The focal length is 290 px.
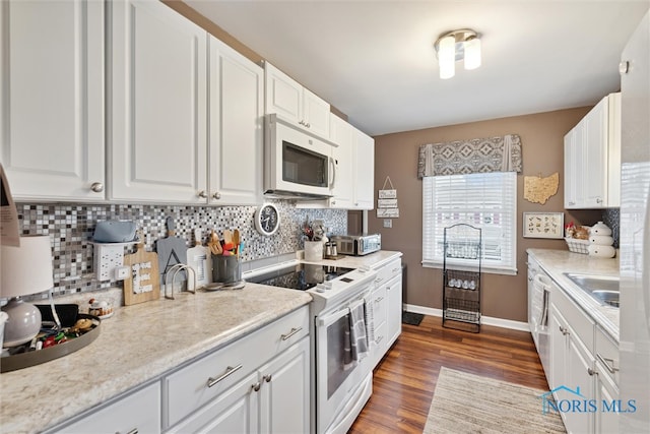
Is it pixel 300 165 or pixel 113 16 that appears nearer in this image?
pixel 113 16

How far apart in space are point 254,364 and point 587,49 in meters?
2.82

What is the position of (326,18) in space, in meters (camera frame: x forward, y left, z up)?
(1.70, -0.01, 1.16)

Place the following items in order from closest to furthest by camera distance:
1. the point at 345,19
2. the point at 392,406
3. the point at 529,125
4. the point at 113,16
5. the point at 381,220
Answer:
the point at 113,16 < the point at 345,19 < the point at 392,406 < the point at 529,125 < the point at 381,220

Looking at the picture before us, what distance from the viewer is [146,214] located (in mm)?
1410

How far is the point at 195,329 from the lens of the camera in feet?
3.35

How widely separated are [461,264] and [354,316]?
237cm

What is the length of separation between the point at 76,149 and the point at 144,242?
59 centimetres

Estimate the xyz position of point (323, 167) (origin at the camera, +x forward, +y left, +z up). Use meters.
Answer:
(2.13, 0.01, 0.36)

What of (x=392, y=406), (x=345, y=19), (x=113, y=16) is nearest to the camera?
(x=113, y=16)

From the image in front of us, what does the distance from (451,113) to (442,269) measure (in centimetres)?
189

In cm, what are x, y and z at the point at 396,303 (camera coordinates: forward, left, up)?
(290, -71, -86)

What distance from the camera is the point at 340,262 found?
2.47 m

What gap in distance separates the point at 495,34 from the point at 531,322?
2.68 meters

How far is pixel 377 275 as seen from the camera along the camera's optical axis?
239cm

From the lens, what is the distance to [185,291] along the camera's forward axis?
1534 mm

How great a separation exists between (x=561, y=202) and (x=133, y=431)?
12.8 ft

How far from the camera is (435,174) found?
3664 millimetres

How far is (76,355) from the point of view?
2.74ft

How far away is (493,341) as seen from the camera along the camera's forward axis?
303 cm

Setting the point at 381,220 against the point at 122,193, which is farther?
the point at 381,220

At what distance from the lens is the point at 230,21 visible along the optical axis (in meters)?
1.75

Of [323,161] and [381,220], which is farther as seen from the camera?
[381,220]
